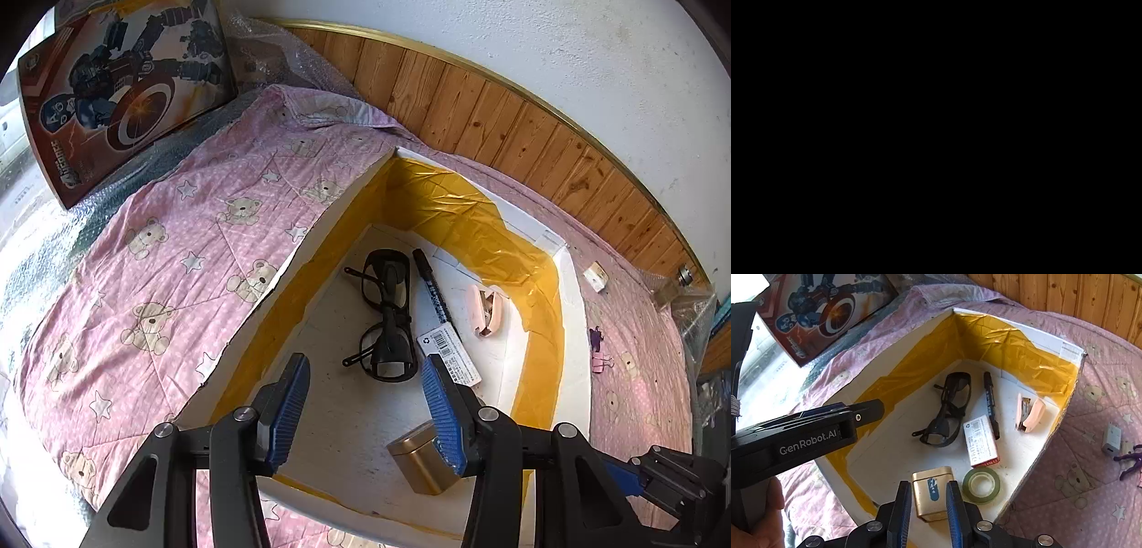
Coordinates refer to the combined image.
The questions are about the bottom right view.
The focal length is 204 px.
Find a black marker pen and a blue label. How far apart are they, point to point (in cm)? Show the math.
Black marker pen: at (991, 404), depth ≈ 30.1 cm
Blue label: at (932, 491), depth ≈ 21.3 cm
Offset across the image ≈ 14.3 cm
Depth offset = 30.1 − 21.3 = 8.8 cm
Distance = √(offset across the image² + depth offset²) = √(14.3² + 8.8²) = 16.8 cm
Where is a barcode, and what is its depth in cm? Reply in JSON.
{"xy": [980, 442], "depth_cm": 26.2}
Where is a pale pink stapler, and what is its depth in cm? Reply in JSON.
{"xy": [1029, 414], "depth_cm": 26.6}
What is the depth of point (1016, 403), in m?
0.308
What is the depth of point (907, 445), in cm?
30.9
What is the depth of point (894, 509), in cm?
9.2
